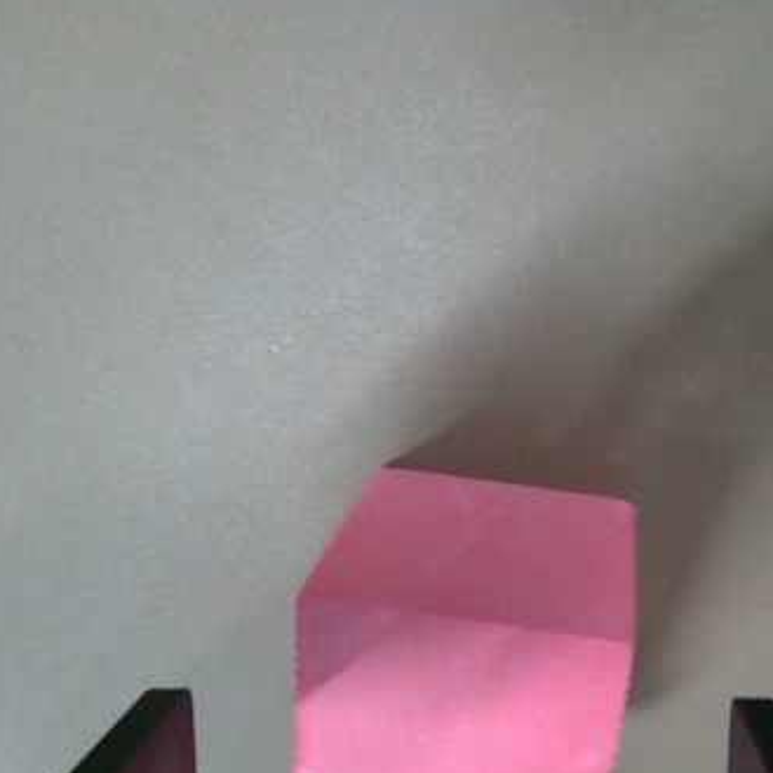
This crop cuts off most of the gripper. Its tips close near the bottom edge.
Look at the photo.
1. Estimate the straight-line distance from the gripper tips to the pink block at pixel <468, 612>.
1.1 in.
